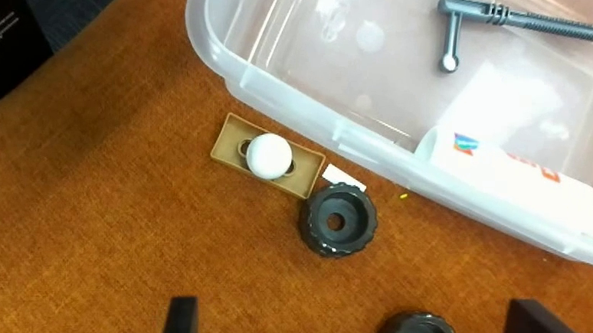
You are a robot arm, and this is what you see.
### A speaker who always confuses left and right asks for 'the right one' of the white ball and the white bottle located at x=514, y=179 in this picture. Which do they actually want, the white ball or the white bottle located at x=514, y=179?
the white ball

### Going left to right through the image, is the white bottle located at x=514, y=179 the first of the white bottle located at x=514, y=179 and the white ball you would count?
no

